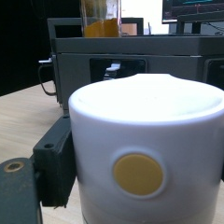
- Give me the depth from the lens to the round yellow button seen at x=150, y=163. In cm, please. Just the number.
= 6
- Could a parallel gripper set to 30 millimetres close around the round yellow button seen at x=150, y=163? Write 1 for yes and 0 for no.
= 1
